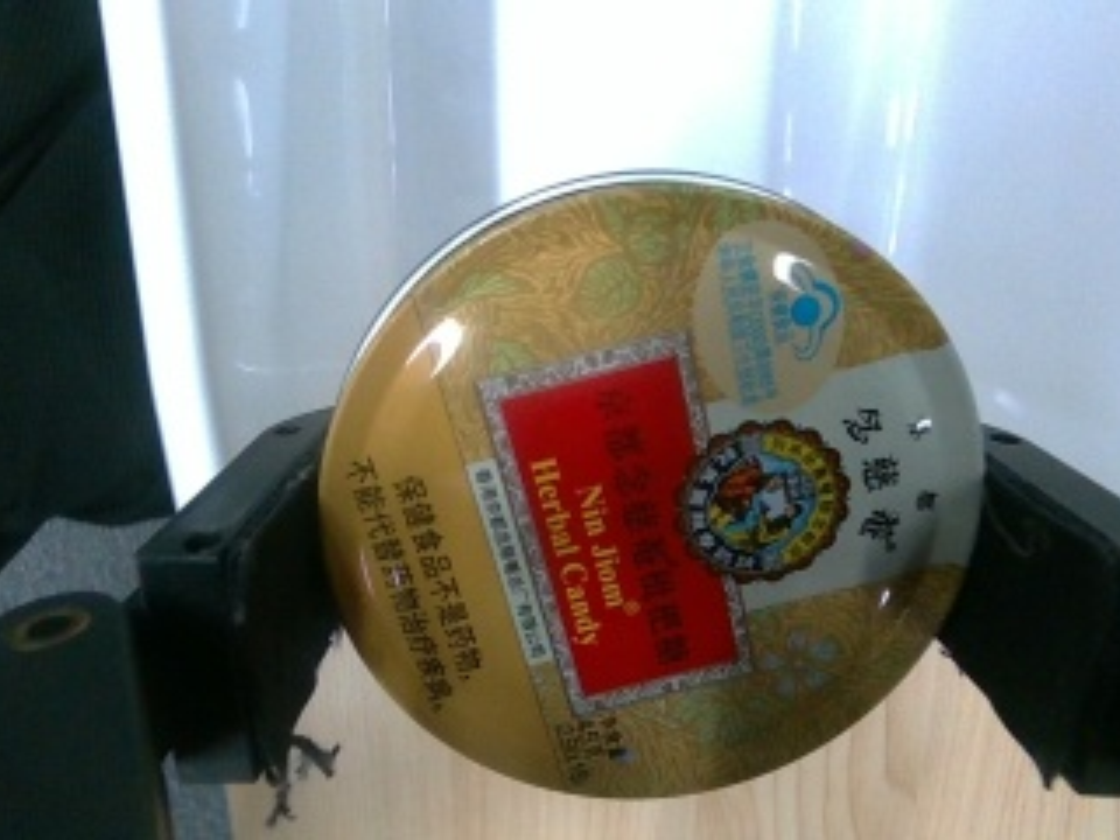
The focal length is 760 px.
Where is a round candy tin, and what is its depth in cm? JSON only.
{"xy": [656, 460], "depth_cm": 7.5}
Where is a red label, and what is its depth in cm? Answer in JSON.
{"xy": [600, 428], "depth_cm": 7.4}
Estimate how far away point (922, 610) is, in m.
0.081
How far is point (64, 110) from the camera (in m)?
0.227
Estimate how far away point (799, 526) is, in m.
0.077
